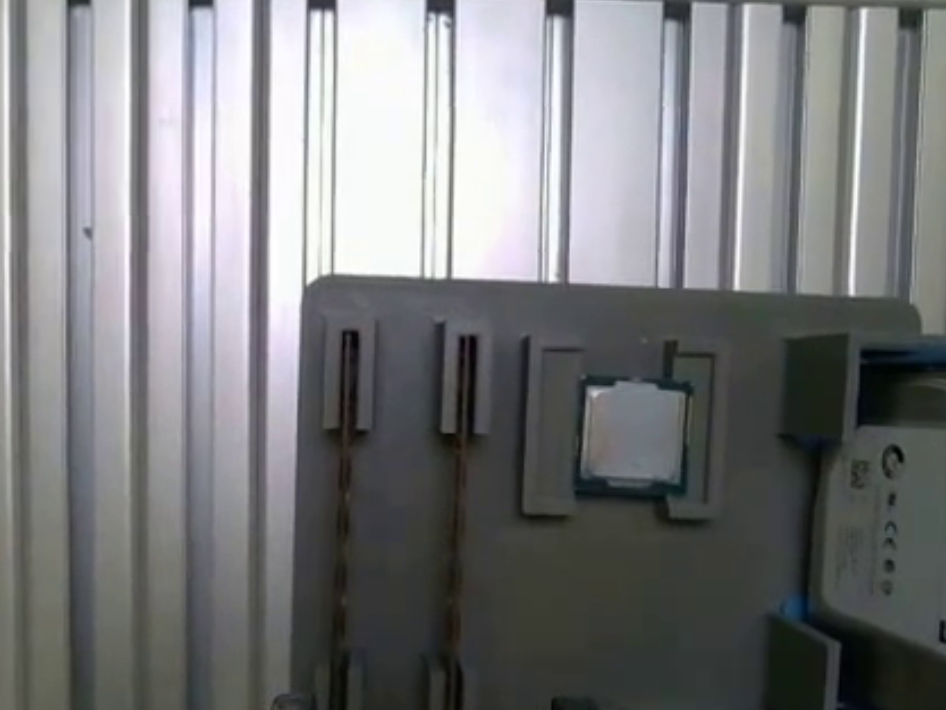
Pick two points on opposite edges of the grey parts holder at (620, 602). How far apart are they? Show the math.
True size ≈ 17.0 cm
Edge pixels: (295, 567), (803, 586)
Size in pixels = sqrt((803 - 295)^2 + (586 - 567)^2) = 508 px
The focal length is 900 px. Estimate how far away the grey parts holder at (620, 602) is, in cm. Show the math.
Distance = focal length * true size / size in pixels = 900 * 17.0 / 508 = 30.1 cm
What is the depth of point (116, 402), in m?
0.296
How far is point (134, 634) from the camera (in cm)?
30.0
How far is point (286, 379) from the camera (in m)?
0.295
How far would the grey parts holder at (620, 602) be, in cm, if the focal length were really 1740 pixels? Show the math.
Distance = focal length * true size / size in pixels = 1740 * 17.0 / 508 = 58.2 cm
